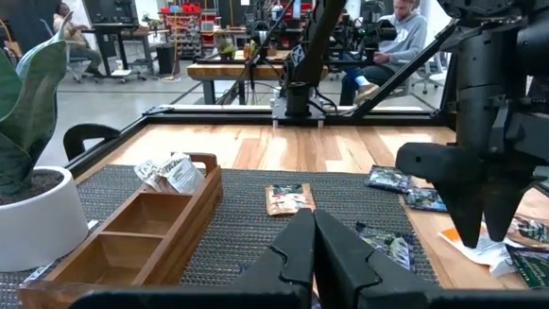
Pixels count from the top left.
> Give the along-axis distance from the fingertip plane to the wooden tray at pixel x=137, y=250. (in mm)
165
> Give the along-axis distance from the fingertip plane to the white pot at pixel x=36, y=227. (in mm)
168
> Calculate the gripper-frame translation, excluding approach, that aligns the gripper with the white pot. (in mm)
left 263, then down 98
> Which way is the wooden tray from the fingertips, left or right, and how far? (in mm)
left 164
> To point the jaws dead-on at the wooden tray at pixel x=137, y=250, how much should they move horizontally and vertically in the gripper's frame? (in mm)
left 164, then down 123
